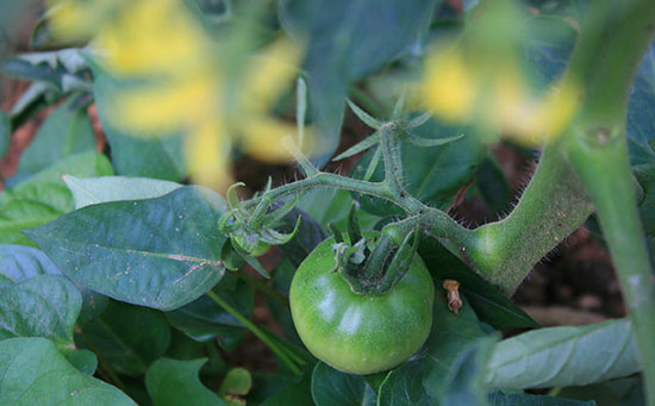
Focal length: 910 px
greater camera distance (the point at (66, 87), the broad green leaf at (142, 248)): The point at (66, 87)
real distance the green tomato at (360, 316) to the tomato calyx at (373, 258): 1.7 centimetres
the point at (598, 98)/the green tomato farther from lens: The green tomato
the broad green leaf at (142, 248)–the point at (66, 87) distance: 16.6 centimetres
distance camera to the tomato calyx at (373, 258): 25.4 centimetres
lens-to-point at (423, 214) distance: 26.4 centimetres
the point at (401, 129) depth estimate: 28.1 centimetres
